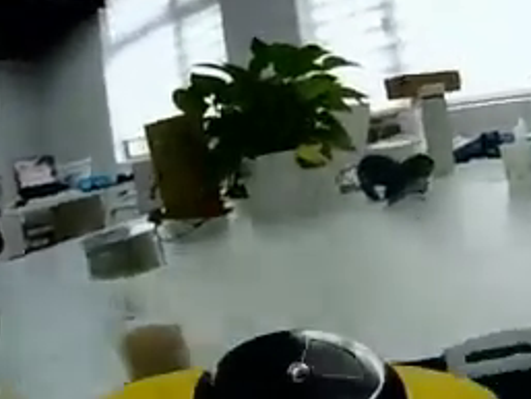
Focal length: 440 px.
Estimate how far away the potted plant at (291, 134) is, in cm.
90.2
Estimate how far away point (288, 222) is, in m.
0.81
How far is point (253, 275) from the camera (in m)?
0.53
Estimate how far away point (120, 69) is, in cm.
380.4
